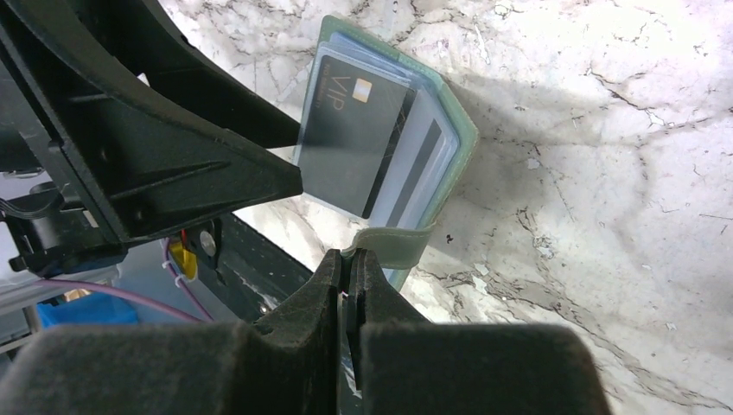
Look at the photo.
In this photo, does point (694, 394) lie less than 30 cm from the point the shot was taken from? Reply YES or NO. YES
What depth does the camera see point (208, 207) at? Maybe 17.3 cm.
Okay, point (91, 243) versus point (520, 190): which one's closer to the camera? Point (520, 190) is the nearer one.
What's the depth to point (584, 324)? It's 18.8 cm away.
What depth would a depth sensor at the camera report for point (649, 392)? Around 17.7 cm.
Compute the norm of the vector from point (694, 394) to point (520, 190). Just about 11.7 cm.
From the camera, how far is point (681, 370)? Roughly 16.7 cm from the viewpoint.
